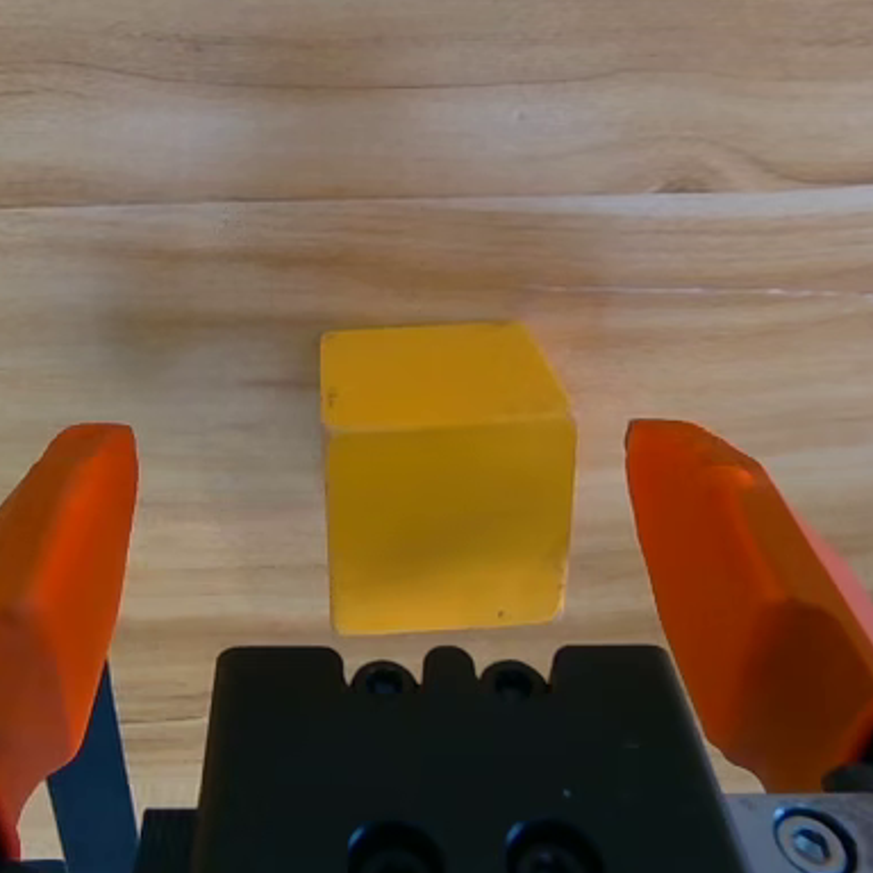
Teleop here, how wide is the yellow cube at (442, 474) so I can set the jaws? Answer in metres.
0.037 m
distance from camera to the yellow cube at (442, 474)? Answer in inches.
5.2 in
